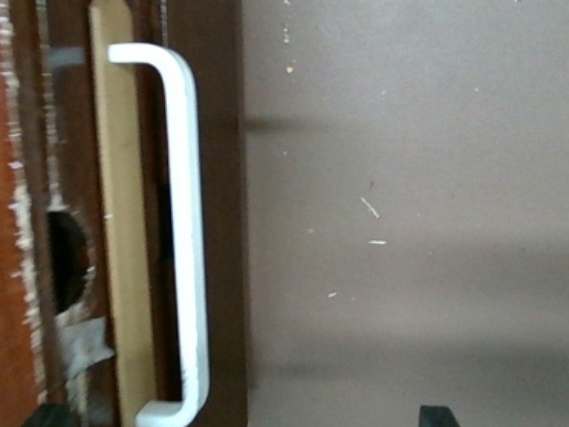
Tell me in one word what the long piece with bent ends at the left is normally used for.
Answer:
Pulling
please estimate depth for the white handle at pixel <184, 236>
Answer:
23.7 centimeters, roughly.
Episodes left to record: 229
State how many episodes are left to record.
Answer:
229 episodes
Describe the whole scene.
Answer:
A white bar handle stands upright in the view, attached to a dark brown wooden surface with a pale strip and a dark round hole on the left. To the right is a plain grey-brown surface scattered with small pale flecks. Two small dark tips show at the bottom edge, probably parts of the gripper.
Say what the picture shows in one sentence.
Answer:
The picture shows a close view of a white handle on worn dark brown wood beside a plain grey-brown surface with small bits of debris.
